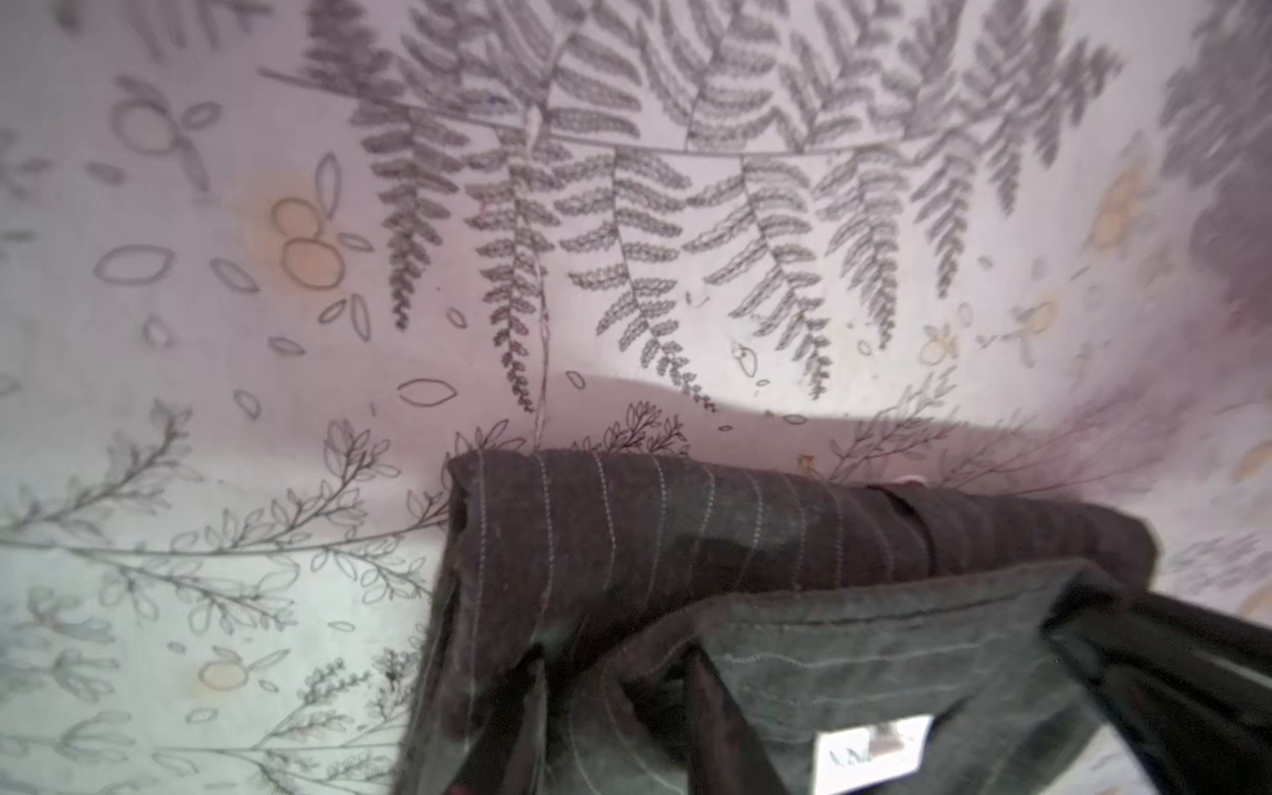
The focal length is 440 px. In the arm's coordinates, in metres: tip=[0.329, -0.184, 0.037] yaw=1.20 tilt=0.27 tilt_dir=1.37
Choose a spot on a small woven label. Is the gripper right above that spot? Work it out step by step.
Small woven label: at (863, 754)
Spot straight below the gripper: (588, 583)
Gap right in the picture: about 0.061 m
Gap up in the picture: about -0.032 m
Picture right, in the arm's axes = (cos(yaw), sin(yaw)) = (cos(1.20), sin(1.20)) = (0.362, 0.932)
Picture up, in the arm's axes = (-sin(yaw), cos(yaw)) = (-0.932, 0.362)
Move = gap right * picture right + gap up * picture up = 0.061 * (0.362, 0.932) + (-0.032) * (-0.932, 0.362) = (0.052, 0.045) m
Target = tip + move = (0.329, -0.184) + (0.052, 0.045) = (0.381, -0.139) m
Distance to move = sqrt(0.052^2 + 0.045^2) = 0.069 m
Lined up (within 0.02 m)? 0.069 >= 0.02, so no
